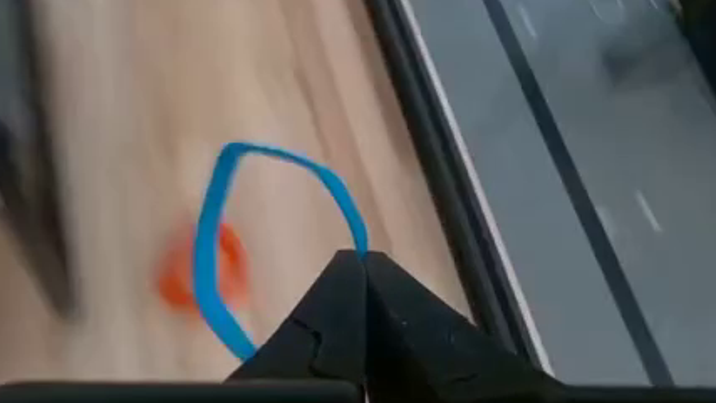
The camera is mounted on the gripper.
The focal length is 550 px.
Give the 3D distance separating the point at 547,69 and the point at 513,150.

13.0 inches

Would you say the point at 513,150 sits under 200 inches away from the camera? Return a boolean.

True

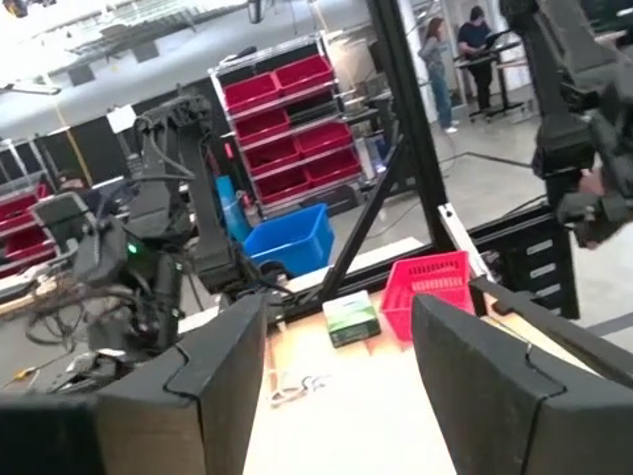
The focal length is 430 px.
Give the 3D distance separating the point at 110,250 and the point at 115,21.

181.8 inches

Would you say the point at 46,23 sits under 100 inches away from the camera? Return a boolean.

False

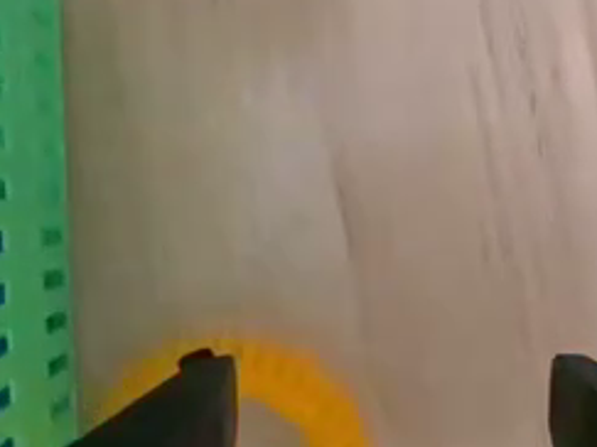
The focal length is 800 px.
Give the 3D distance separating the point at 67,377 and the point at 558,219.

3.4 inches

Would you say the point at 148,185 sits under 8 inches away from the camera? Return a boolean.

True

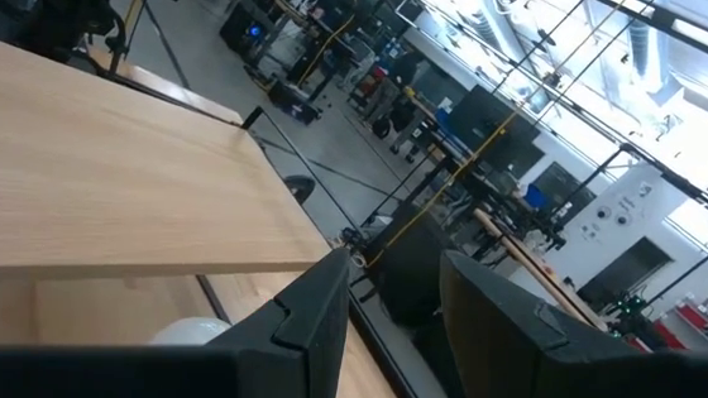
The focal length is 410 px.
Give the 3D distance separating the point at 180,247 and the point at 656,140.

163.4 inches

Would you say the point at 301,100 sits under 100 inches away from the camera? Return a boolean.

False

